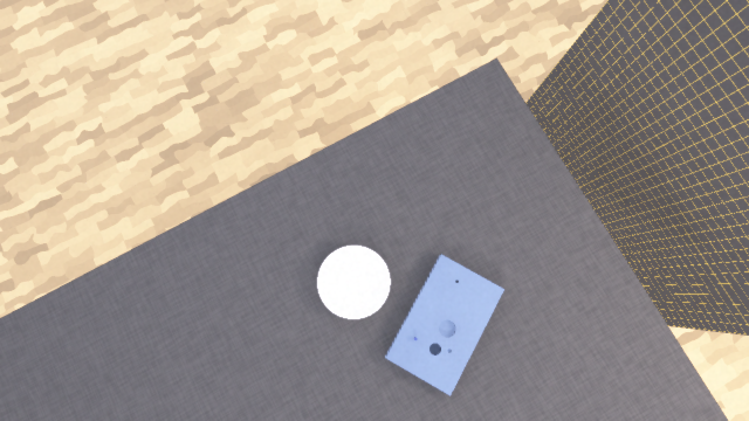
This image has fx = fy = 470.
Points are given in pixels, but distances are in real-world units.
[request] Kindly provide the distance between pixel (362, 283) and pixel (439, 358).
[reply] 14.7 cm
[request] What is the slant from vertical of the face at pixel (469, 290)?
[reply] 90°
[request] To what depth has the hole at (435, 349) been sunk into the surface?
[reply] 1.4 cm
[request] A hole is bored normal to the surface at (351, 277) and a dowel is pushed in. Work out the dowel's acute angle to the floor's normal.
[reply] 0°
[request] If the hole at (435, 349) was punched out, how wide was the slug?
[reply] 1.6 cm
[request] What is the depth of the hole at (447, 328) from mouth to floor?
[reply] 0.5 cm
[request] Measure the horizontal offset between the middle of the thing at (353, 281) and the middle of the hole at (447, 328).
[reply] 14.3 cm
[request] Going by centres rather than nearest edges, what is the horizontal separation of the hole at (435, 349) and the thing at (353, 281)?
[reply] 14.4 cm
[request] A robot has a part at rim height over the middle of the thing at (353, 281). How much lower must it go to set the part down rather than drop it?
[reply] 1.4 cm
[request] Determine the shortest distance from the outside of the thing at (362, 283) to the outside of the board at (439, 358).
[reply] 3.8 cm
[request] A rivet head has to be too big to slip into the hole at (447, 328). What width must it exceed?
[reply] 2.3 cm
